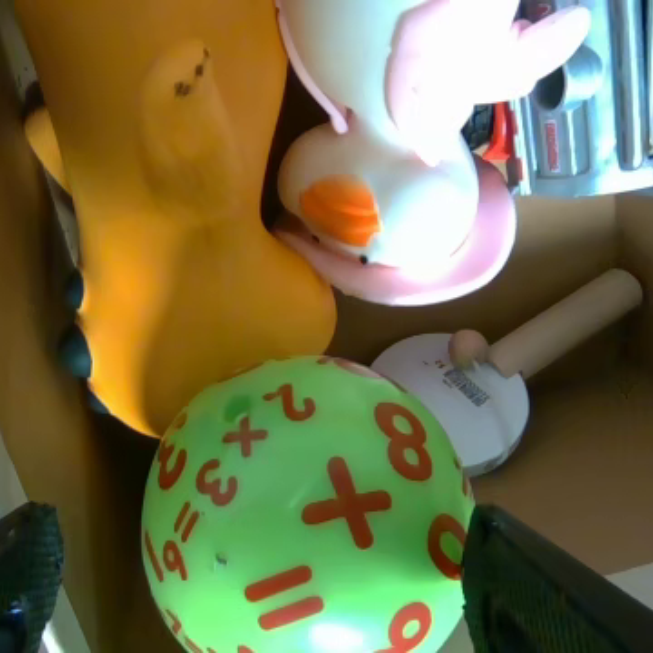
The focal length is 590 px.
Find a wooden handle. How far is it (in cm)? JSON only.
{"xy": [592, 309], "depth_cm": 18.8}
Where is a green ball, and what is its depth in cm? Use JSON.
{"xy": [309, 505], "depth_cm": 9.1}
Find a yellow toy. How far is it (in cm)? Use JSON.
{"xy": [207, 302], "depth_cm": 13.2}
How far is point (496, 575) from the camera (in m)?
0.082
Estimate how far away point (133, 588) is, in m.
0.152
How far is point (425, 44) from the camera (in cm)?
11.2
